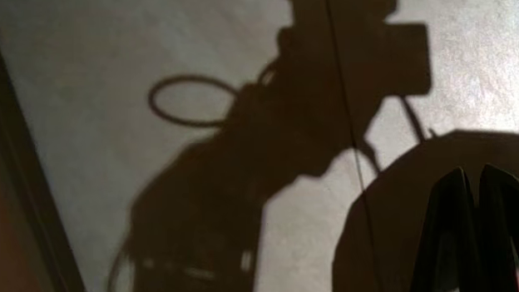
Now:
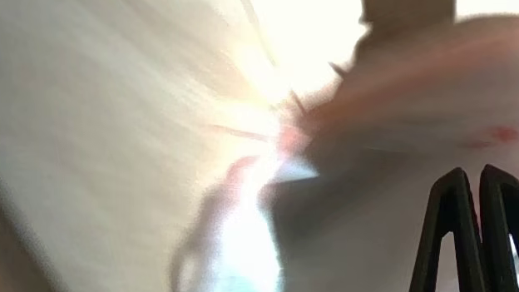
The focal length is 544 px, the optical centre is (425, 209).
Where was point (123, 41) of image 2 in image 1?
[212, 47]
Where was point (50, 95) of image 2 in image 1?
[120, 73]
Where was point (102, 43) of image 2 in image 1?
[190, 43]
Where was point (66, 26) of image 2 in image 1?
[157, 18]
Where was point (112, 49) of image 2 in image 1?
[198, 51]
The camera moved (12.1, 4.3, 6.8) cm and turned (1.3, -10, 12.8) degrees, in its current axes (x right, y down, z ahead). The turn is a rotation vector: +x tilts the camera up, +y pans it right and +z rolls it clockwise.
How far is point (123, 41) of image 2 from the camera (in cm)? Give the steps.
Match in image 1: (212, 47)
Lens distortion: small
With the camera's turn undone = (212, 47) rotated by (-1.3, 10, -12.8) degrees = (289, 107)
Shift in x = 289 − 123 = 166 px
Pixels from centre = 289 − 425 = -136 px
Depth = (focal length × move right − pixels from centre × move ahead) ÷ shift = (544 × 12.1 − (-136) × 6.8) ÷ 166 = (6582.4 − (-924.8)) ÷ 166 = 7507.2 ÷ 166 = 45.2 cm
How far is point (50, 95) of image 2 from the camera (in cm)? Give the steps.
Match in image 1: (120, 73)
Lens distortion: small
With the camera's turn undone = (120, 73) rotated by (-1.3, 10, -12.8) degrees = (216, 151)
Shift in x = 216 − 50 = 166 px
Pixels from centre = 216 − 425 = -209 px
Depth = (focal length × move right − pixels from centre × move ahead) ÷ shift = (544 × 12.1 − (-209) × 6.8) ÷ 166 = (6582.4 − (-1421.2)) ÷ 166 = 8003.6 ÷ 166 = 48.2 cm
